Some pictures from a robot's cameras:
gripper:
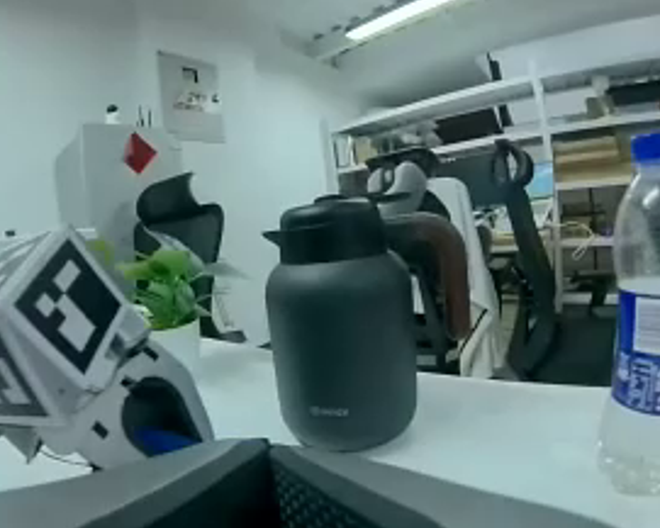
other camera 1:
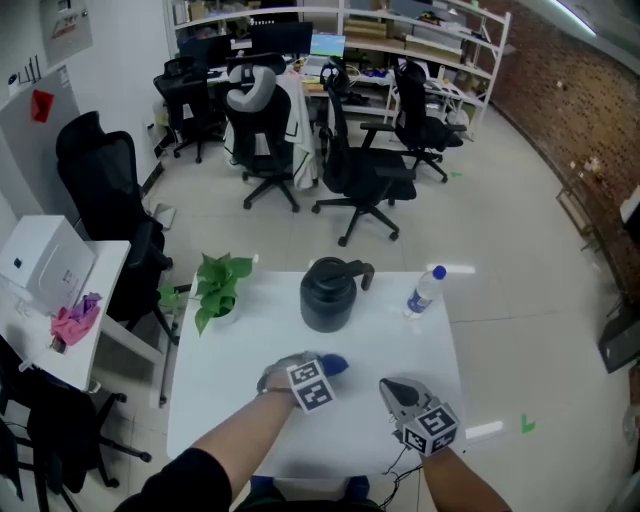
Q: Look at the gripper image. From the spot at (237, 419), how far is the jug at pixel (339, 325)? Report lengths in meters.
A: 0.19
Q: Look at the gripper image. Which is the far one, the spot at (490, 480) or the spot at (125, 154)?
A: spot at (125, 154)
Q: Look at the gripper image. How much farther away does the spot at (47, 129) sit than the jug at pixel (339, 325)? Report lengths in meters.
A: 1.24
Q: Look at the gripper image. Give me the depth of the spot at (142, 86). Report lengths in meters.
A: 1.92
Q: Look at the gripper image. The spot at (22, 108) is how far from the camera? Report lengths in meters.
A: 1.42
